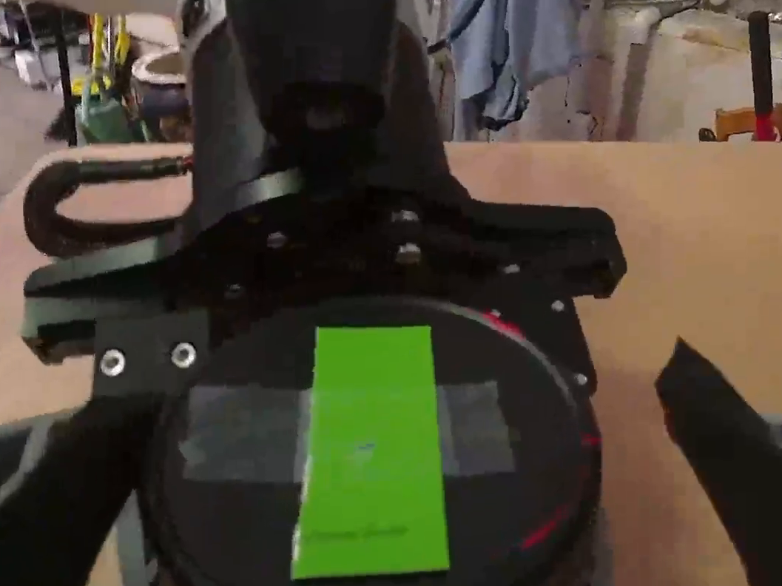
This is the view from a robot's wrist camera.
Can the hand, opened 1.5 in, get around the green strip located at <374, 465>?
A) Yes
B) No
A
